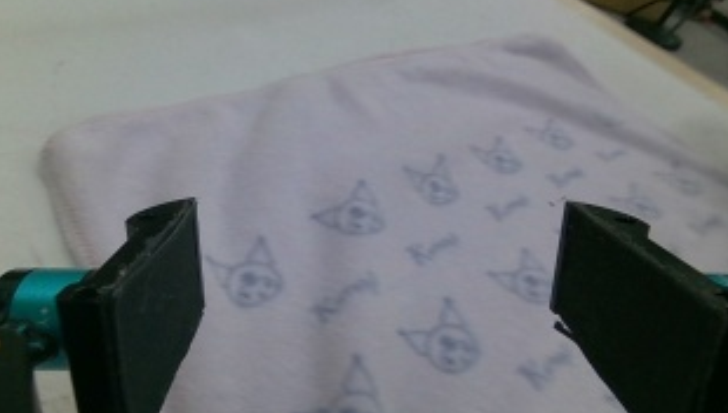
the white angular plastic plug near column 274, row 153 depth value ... Can't see any white angular plastic plug.
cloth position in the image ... column 395, row 217
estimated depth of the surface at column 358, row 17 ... 347mm.
